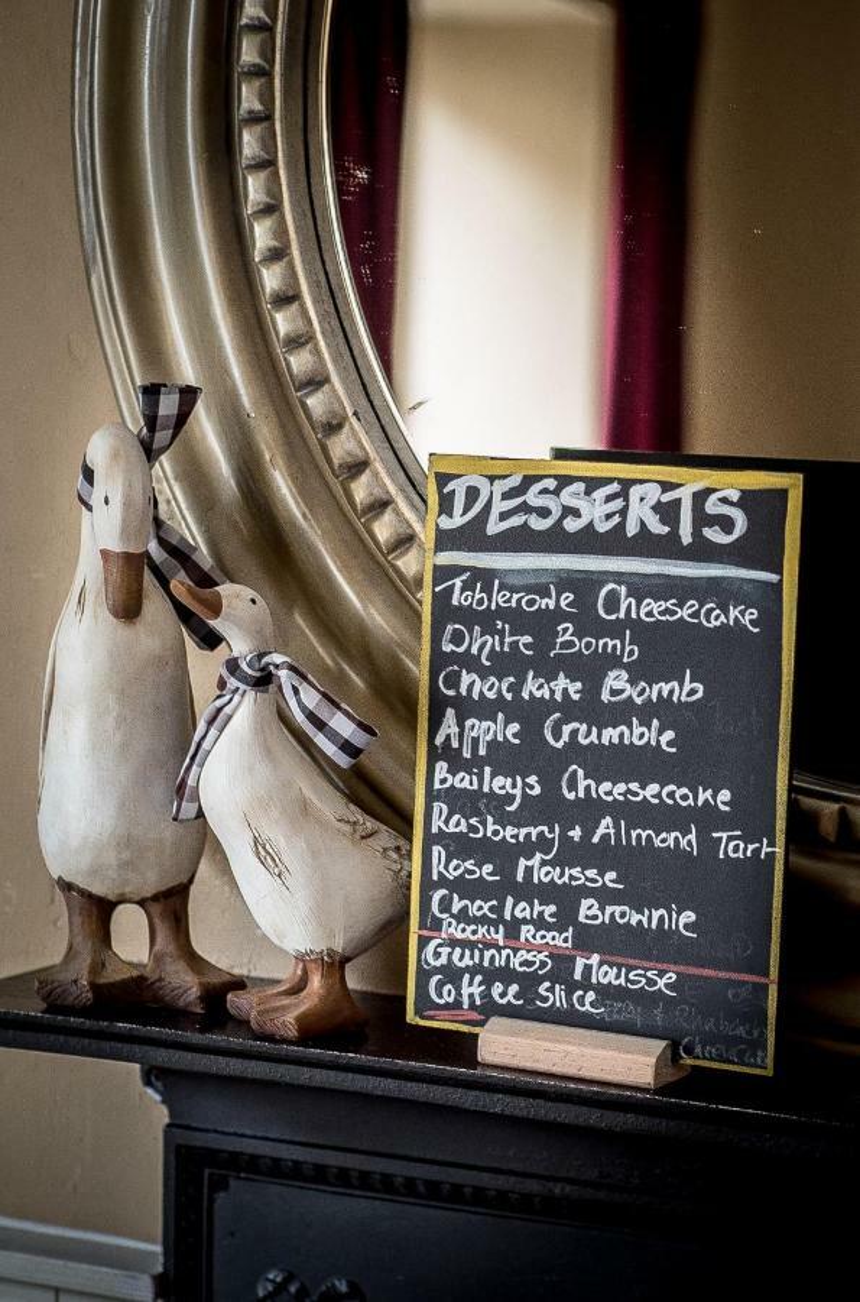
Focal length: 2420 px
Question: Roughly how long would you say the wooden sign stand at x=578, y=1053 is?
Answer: 0.10 m.

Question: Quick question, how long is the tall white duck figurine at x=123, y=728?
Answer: 0.32 m.

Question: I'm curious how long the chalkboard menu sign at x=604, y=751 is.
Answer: 0.28 m.

